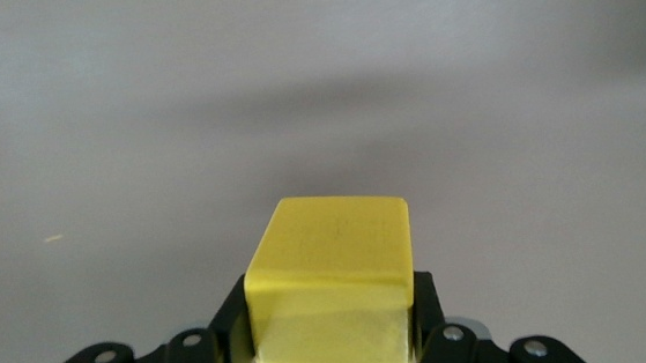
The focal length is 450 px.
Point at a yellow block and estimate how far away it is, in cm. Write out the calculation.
Pixel: (329, 274)
Edges: (247, 299), (411, 299)
Span in pixels = 411 − 247 = 164 px
Real span ≈ 4.9 cm
Depth = focal length × real span / span in pixels = 450 × 4.9 / 164 = 13.4 cm
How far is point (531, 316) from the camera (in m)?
0.43
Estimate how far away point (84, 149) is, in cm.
42.0
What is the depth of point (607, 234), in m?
0.41
